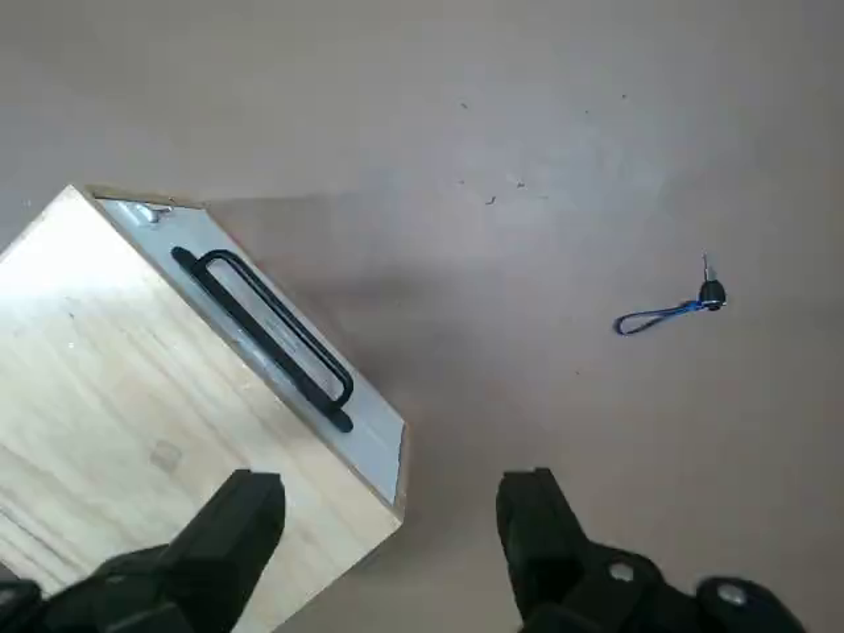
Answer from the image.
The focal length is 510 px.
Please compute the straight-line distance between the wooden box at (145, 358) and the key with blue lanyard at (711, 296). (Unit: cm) 56.5cm
